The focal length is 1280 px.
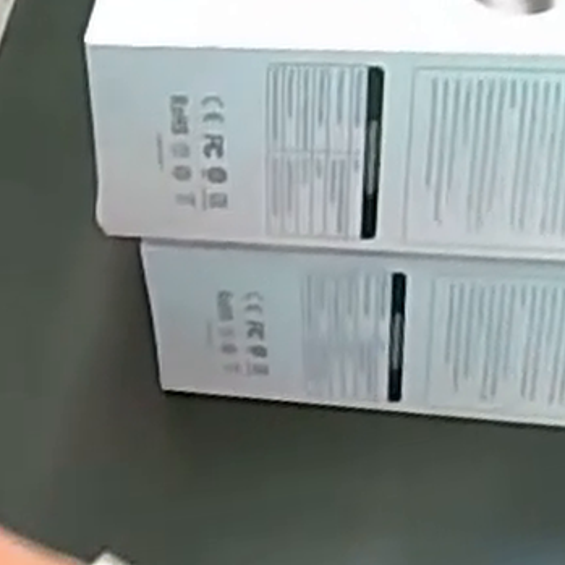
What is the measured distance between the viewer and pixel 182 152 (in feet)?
1.053

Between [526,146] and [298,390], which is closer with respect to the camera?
[526,146]

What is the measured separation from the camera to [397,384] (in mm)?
369

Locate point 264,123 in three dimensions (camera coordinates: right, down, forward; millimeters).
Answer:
(-4, -39, 314)

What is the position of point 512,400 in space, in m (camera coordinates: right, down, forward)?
(0.066, 0.034, 0.366)

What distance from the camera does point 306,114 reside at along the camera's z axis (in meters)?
0.312

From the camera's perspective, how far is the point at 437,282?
1.126 feet

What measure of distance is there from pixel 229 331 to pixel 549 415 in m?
0.095

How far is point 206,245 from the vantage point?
0.341 metres

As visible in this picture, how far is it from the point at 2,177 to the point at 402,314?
0.201 metres

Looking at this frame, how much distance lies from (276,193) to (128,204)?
0.038 m

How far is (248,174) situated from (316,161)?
0.018 meters

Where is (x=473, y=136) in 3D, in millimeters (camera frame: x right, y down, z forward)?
(48, -36, 317)

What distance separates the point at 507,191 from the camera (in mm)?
324

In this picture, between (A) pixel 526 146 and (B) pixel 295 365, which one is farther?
(B) pixel 295 365

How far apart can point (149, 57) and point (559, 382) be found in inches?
5.80

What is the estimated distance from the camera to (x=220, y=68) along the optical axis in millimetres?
303

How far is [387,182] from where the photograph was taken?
0.325 metres

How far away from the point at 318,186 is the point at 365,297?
0.126ft

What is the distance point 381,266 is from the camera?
1.121 ft
